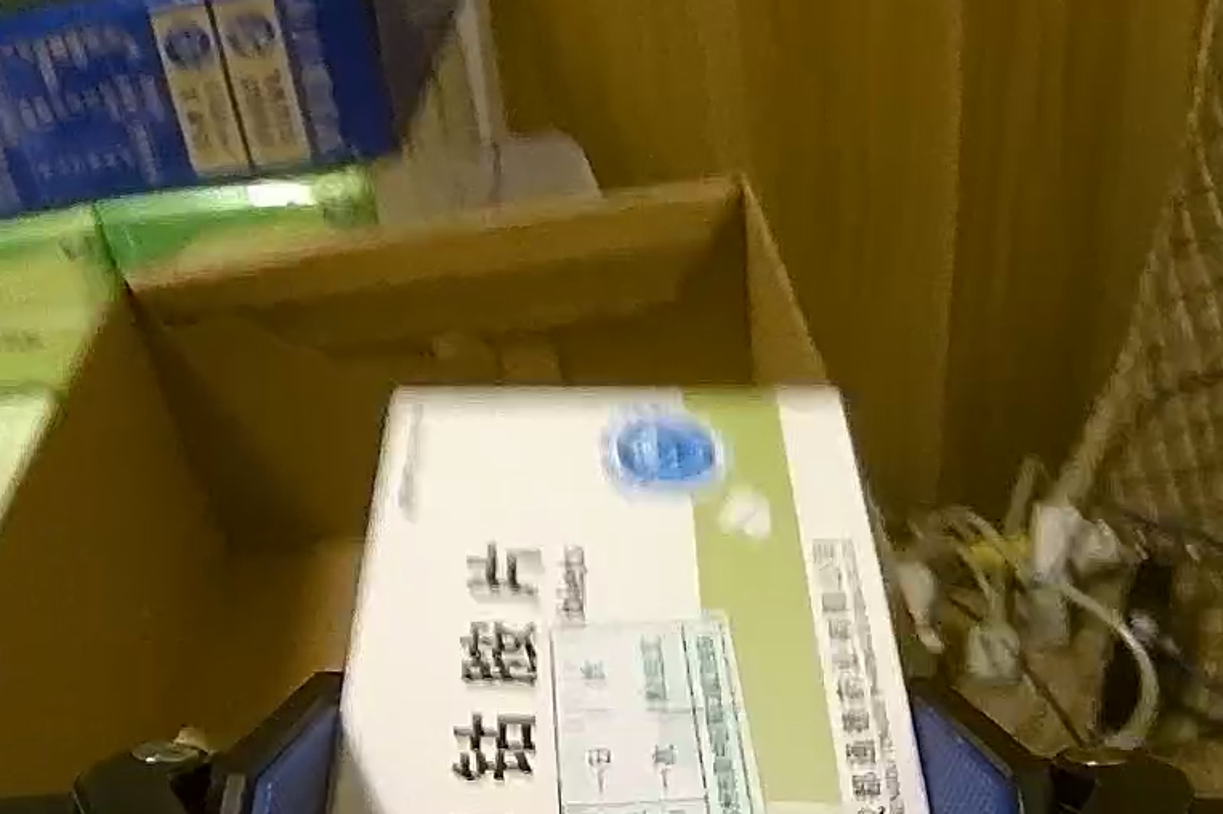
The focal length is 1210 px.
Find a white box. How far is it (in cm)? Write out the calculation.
Pixel: (629, 787)
Edge pixels: (344, 721), (911, 726)
Size in pixels = √((911 − 344)² + (726 − 721)²) = 567 px
Actual size ≈ 6.0 cm
Depth = focal length × actual size ÷ size in pixels = 1210 × 6.0 ÷ 567 = 12.8 cm
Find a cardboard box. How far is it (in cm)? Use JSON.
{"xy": [290, 64], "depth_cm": 44.9}
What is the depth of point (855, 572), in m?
0.138
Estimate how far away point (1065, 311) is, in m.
0.877
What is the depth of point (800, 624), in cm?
13.3
